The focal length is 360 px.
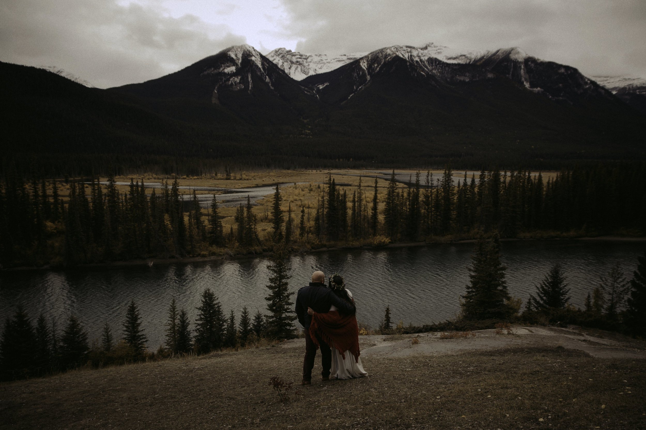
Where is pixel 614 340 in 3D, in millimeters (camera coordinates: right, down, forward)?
(13541, 5808, 16516)

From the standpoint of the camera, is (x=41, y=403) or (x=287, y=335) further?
(x=287, y=335)

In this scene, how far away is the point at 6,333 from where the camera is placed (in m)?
20.6

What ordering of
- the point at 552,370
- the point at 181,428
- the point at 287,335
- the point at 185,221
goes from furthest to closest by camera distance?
the point at 185,221
the point at 287,335
the point at 552,370
the point at 181,428

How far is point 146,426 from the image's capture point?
7379 mm

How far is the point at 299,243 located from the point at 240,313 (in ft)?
81.2

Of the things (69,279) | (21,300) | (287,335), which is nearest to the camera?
(287,335)

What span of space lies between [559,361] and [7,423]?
45.2ft

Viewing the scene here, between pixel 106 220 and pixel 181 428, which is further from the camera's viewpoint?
pixel 106 220

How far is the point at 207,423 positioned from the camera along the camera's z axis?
23.9 feet

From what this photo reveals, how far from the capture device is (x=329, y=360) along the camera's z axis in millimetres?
8688

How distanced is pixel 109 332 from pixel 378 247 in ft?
137

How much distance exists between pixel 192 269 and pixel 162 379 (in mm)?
40297

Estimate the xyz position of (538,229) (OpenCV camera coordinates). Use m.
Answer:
(42.00, 2.75, 69.50)

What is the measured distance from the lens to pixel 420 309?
111 feet

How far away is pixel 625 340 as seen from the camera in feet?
54.5

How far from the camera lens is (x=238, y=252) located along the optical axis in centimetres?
5409

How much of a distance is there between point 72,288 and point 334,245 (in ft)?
119

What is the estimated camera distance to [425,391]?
26.2 feet

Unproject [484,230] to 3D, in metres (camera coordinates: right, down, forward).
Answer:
(31.21, 2.92, 68.75)

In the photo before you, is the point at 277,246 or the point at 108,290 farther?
the point at 108,290

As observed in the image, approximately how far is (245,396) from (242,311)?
88.4 feet

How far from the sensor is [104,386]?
34.1ft
